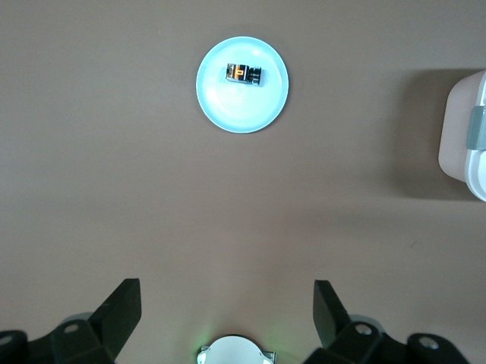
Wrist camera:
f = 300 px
The real-world width of the light blue plate is close to 18cm.
The light blue plate sits 61cm from the camera.
